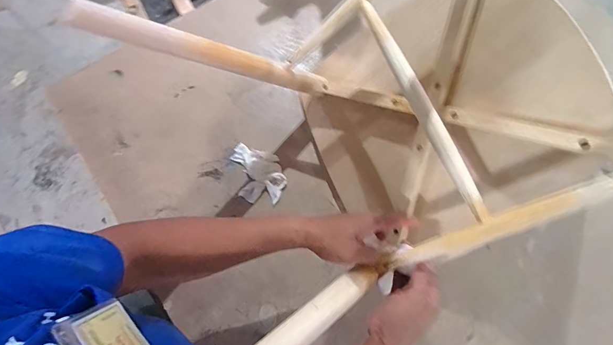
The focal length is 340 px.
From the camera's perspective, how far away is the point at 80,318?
25.0cm

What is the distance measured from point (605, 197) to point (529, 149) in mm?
144

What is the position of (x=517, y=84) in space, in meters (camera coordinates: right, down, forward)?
(0.301, -0.126, 0.478)

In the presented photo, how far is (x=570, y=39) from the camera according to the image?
42.9 centimetres

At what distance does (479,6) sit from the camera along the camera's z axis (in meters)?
0.494

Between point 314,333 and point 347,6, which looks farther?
point 347,6

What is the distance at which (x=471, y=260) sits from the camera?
0.699 meters

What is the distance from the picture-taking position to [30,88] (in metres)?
1.703

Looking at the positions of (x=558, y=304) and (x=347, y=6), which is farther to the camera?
(x=558, y=304)

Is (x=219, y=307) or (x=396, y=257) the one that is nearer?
(x=396, y=257)

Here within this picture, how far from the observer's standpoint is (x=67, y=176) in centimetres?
72.0

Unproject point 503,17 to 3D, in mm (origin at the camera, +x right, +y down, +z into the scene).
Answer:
(281, -223, 474)

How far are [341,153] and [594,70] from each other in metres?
0.396

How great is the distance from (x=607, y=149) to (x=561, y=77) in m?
0.107

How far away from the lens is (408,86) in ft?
1.488

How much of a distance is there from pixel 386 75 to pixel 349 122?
0.366ft

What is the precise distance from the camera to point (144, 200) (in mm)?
700

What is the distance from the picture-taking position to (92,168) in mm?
720

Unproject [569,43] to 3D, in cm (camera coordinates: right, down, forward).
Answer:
(33.9, -16.7, 43.0)

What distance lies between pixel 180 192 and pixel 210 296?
21.8 cm

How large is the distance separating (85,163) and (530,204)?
2.665 ft

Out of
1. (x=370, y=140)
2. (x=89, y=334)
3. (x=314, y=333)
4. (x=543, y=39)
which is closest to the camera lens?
(x=89, y=334)

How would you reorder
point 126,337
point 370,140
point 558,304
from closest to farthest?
point 126,337 → point 370,140 → point 558,304
